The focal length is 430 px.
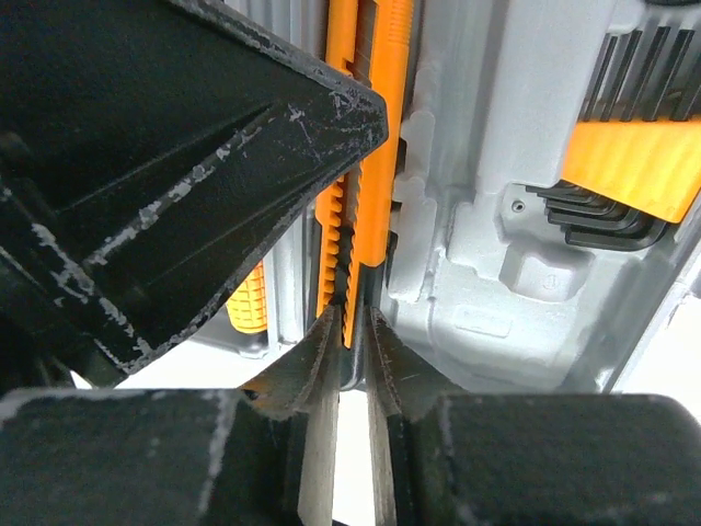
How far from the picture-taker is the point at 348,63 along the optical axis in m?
0.12

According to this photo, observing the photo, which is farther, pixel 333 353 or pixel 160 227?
pixel 333 353

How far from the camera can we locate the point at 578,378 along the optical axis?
6.32 inches

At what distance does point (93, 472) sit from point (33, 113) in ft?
0.18

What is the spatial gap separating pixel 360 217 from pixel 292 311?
0.188 ft

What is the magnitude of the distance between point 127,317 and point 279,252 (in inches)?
3.50

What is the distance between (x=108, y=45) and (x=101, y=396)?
5.7 centimetres

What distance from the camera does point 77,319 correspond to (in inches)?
2.57

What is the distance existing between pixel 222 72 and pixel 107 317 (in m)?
0.05

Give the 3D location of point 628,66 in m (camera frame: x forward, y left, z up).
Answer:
(0.104, -0.071, 0.049)

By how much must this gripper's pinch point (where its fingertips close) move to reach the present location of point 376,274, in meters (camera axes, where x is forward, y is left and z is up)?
(-0.007, -0.011, 0.012)

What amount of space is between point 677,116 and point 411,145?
2.76 inches

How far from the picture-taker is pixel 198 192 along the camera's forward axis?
80 mm

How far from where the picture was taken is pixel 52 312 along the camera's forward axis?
0.205ft

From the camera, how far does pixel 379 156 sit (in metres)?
0.13

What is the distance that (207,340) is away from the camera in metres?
0.20

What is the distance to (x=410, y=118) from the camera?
128mm

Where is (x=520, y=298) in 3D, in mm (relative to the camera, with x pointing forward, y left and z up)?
(156, -65, -15)

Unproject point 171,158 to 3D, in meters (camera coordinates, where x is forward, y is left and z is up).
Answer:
(0.075, 0.032, 0.018)

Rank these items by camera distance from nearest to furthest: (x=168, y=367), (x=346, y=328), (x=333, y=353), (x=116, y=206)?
(x=116, y=206), (x=333, y=353), (x=346, y=328), (x=168, y=367)

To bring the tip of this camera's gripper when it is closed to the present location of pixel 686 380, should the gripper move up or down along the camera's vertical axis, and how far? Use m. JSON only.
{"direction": "down", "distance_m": 0.030}

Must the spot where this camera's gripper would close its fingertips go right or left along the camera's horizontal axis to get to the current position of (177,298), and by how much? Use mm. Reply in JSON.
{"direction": "left", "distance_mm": 31}

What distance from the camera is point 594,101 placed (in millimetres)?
110

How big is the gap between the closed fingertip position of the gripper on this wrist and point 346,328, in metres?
0.008

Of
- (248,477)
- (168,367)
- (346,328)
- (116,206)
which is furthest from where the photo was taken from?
(168,367)

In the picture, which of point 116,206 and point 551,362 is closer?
point 116,206
